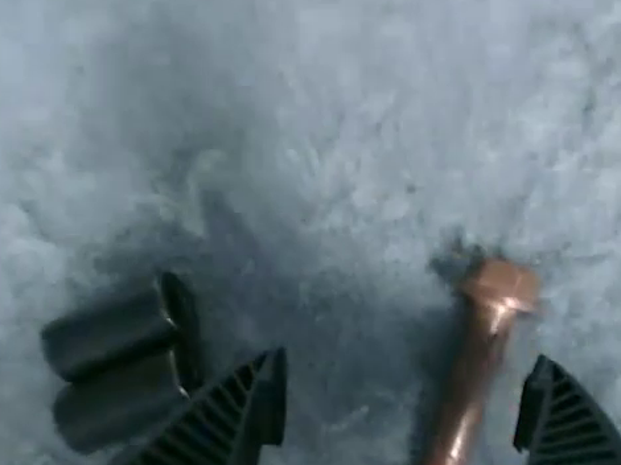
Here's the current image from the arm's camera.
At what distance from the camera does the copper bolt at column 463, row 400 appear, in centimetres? 13.0 centimetres
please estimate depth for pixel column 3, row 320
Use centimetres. 17.2 centimetres
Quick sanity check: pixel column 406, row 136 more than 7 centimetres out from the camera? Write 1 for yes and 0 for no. 1
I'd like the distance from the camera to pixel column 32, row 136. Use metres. 0.185 metres
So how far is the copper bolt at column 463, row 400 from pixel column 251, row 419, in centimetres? 5.0 centimetres
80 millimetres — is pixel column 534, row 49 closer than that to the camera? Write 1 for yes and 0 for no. 0
